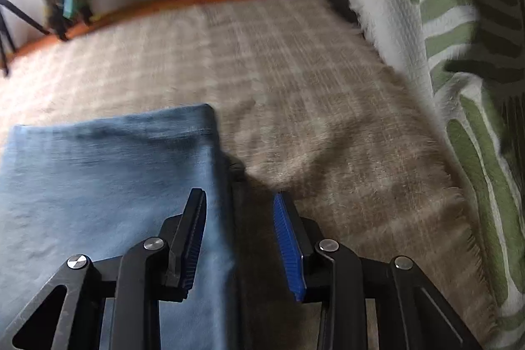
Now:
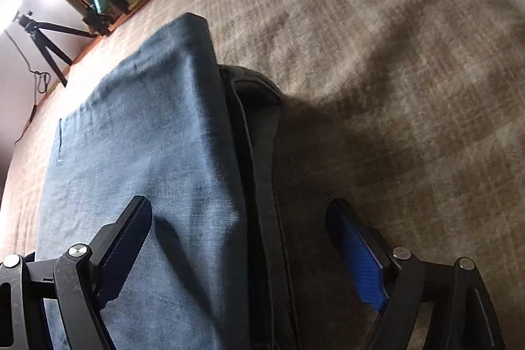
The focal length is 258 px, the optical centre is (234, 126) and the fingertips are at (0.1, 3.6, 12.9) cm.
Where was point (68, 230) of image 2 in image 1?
[35, 252]
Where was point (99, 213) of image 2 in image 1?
[82, 245]
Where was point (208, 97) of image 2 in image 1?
[218, 181]
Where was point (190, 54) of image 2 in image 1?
[209, 145]
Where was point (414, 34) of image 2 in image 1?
[347, 147]
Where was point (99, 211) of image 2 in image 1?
[81, 243]
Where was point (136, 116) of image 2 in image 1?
[134, 169]
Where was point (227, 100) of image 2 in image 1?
[227, 184]
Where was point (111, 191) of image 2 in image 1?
[98, 228]
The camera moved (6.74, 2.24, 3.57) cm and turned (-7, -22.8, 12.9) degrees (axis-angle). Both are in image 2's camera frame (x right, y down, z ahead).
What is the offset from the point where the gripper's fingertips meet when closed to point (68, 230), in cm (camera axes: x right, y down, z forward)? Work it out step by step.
Same point in image 1: (35, 252)
Lens distortion: large, but it has little effect on this depth
With the camera's turn undone = (35, 252) rotated by (7, 22.8, -12.9) degrees = (192, 220)
Shift in x = 192 − 68 = 124 px
Pixels from centre = 192 − 234 = -42 px
Depth = (focal length × move right − pixels from centre × move ahead) / shift = (258 × 6.74 − (-42) × 3.57) / 124 = (1738.92 − (-149.94)) / 124 = 1888.86 / 124 = 15.2 cm
Right of the camera ≈ -12.4 cm
Down from the camera ≈ 7.8 cm
From the fingertips = (right, down, depth) − fingertips = (-12.4, 7.8, 15.2) − (0.1, 3.6, 12.9) = (-12.5, 4.2, 2.3) cm
Between the fingers? no
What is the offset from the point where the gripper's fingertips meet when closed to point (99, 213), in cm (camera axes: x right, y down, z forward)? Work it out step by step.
Same point in image 1: (82, 245)
Lens distortion: large, but it has little effect on this depth
With the camera's turn undone = (82, 245) rotated by (7, 22.8, -12.9) degrees = (224, 213)
Shift in x = 224 − 99 = 125 px
Pixels from centre = 224 − 234 = -10 px
Depth = (focal length × move right − pixels from centre × move ahead) / shift = (258 × 6.74 − (-10) × 3.57) / 125 = (1738.92 − (-35.7)) / 125 = 1774.62 / 125 = 14.2 cm
Right of the camera ≈ -8.6 cm
Down from the camera ≈ 5.5 cm
From the fingertips = (right, down, depth) − fingertips = (-8.6, 5.5, 14.2) − (0.1, 3.6, 12.9) = (-8.7, 1.9, 1.3) cm
Between the fingers? no
